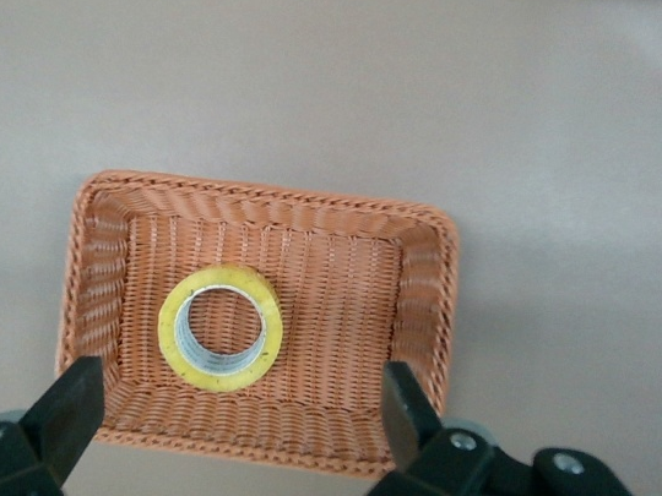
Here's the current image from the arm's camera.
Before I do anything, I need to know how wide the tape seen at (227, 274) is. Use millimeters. About 115 mm across.
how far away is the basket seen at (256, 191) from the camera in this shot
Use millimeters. The basket seen at (256, 191) sits about 422 mm away.
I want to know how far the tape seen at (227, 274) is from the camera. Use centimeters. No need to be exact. It's 43 cm away.
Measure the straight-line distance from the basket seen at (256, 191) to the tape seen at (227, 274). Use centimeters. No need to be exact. They're about 8 cm apart.
